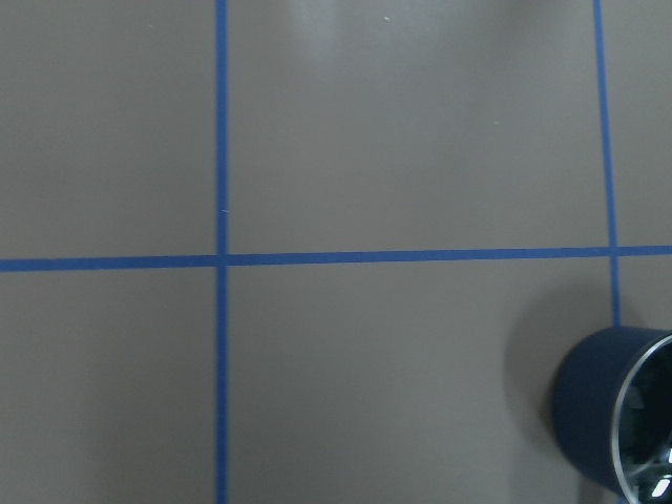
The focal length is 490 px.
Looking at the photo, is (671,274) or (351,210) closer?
(351,210)

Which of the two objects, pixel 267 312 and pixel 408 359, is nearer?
pixel 267 312

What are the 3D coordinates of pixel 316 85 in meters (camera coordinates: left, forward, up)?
(0.018, 0.448, 0.155)

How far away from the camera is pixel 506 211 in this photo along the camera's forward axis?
19.17 inches

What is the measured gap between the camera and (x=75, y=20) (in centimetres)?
40.3

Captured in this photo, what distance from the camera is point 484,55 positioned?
19.25 inches

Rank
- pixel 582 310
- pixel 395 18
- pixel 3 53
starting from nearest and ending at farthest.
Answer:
pixel 3 53 < pixel 395 18 < pixel 582 310

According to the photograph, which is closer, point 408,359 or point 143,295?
point 143,295

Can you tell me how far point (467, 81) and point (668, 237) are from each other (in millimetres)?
283

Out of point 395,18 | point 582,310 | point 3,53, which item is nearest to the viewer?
point 3,53

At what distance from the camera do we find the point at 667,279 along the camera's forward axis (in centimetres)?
52.8

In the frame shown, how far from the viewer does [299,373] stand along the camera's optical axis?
0.43 meters

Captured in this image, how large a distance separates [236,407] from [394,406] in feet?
0.47

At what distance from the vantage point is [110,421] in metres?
0.40

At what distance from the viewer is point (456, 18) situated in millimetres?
483

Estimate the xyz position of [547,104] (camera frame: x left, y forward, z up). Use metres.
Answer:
(-0.218, 0.503, 0.155)

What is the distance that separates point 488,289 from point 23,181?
0.42 m

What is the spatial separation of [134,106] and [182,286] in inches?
6.16

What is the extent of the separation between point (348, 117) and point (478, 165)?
0.14 metres

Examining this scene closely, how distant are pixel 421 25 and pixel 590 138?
0.21m

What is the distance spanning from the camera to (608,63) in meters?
0.52

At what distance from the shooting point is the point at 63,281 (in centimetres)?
39.2

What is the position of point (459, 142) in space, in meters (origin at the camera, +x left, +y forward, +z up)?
(-0.121, 0.478, 0.110)
